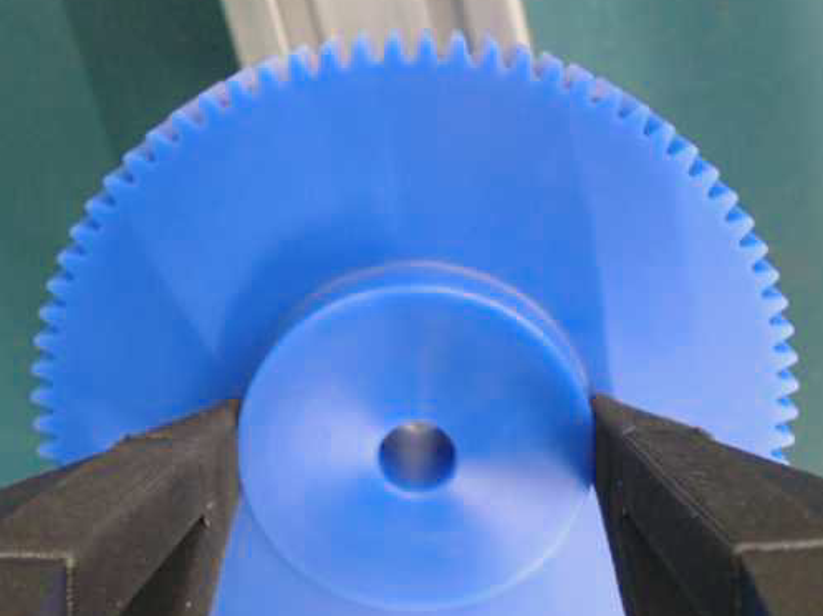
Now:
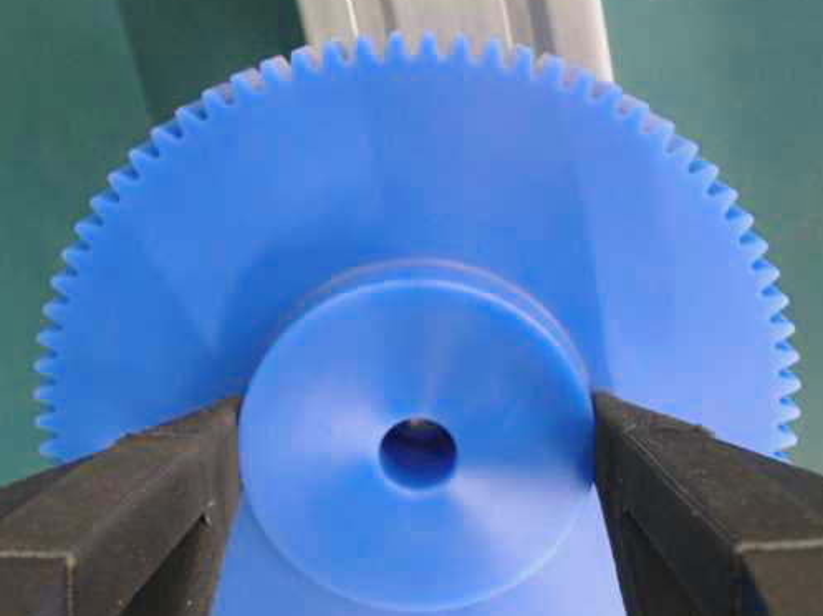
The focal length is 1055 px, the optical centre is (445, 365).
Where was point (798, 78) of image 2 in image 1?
[722, 105]
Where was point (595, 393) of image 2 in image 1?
moved
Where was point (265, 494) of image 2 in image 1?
moved
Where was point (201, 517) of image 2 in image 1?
on the gripper
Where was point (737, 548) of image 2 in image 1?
on the gripper
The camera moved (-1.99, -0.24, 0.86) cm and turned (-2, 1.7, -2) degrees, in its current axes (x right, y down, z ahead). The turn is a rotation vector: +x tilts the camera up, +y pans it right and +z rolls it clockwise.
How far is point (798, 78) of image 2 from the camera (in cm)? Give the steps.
Match in image 1: (722, 105)
Lens distortion: small
Corrected for the turn = (722, 105) rotated by (2, -1.7, 2) degrees = (701, 77)
Parallax in x = 701 − 798 = -97 px
Pixels from centre = 701 − 445 = 256 px
Depth = (focal length × move right − pixels from centre × move ahead) / parallax = (1055 × (-1.99) − 256 × 0.86) / (-97) = (-2099.45 − 220.16) / (-97) = -2319.61 / (-97) = 23.9 cm
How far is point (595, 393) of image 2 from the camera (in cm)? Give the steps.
Match in image 1: it moved, so can't triangulate
Estimated depth ≈ 15.8 cm
